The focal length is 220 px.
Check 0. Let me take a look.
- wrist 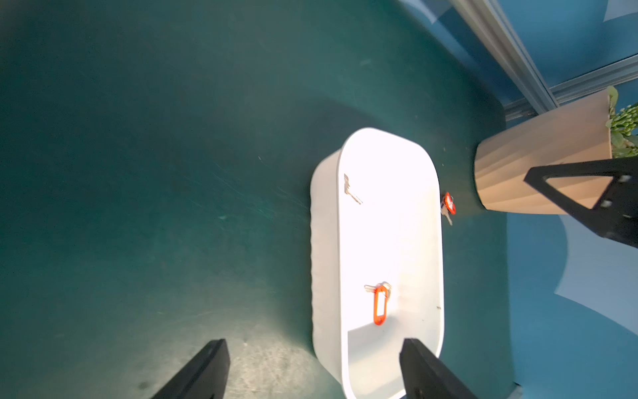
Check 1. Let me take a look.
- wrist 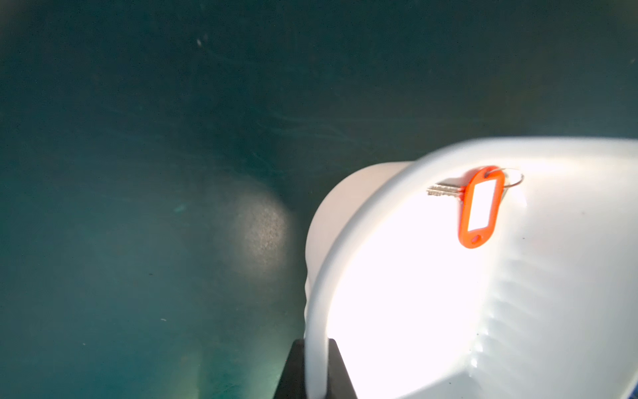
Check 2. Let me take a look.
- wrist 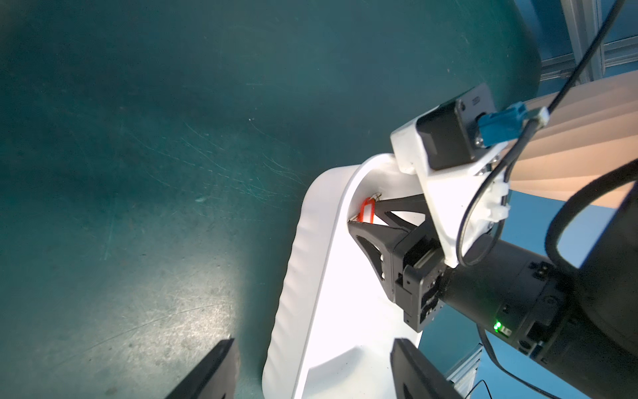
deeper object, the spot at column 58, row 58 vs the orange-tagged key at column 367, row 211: the orange-tagged key at column 367, row 211
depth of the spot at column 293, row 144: 18.5 cm
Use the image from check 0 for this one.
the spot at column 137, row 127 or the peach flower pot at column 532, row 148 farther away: the peach flower pot at column 532, row 148
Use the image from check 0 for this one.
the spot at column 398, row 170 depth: 28.0 cm
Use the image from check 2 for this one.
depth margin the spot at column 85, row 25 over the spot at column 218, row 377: 3.4 cm
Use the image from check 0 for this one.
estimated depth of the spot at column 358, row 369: 25.2 cm
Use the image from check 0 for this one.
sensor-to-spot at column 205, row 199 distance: 18.7 cm
